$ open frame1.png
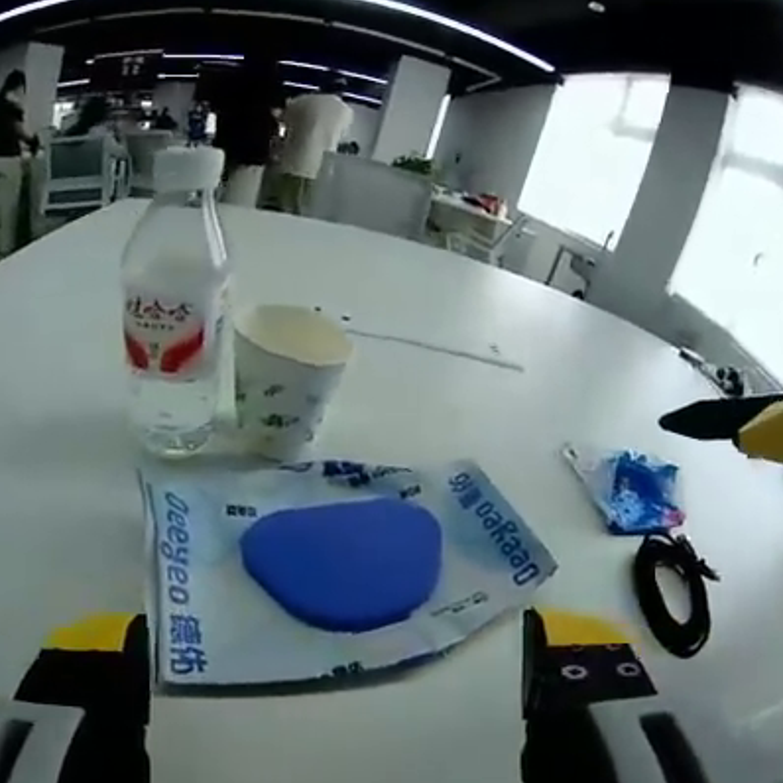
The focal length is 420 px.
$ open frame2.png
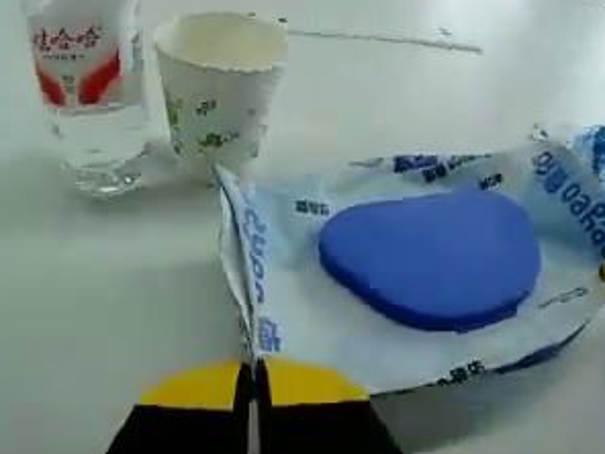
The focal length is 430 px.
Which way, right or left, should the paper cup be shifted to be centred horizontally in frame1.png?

right

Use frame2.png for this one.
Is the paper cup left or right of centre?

left

